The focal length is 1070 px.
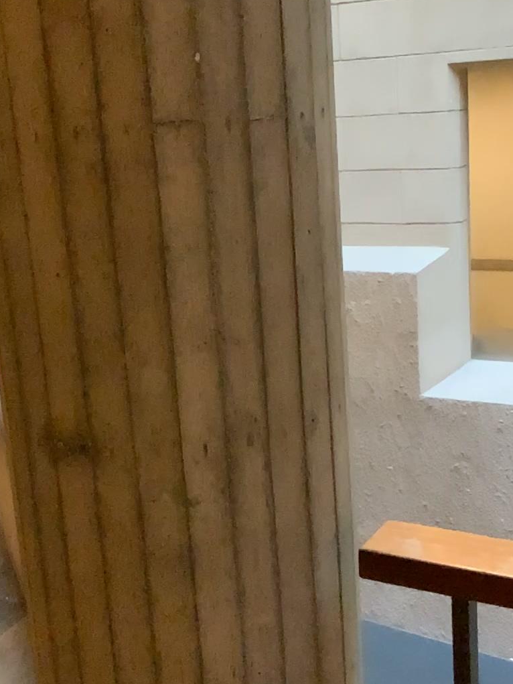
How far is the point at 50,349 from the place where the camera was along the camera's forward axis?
1.43 meters

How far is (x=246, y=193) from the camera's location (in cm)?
139

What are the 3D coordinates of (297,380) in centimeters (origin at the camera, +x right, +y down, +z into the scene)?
(6, 5, 150)

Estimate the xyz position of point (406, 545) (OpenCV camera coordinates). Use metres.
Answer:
(0.21, 0.29, 1.52)

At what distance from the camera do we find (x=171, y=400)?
1.41 metres

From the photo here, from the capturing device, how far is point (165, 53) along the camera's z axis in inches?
51.4

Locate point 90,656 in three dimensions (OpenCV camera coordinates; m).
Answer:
(-0.24, 0.46, 1.55)

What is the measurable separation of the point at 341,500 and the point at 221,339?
1.07 ft

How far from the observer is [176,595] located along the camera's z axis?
58.4 inches

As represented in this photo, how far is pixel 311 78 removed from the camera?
1476 millimetres

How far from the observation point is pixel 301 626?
1.57m

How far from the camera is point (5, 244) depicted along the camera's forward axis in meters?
1.44

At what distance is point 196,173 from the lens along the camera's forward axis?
53.4 inches
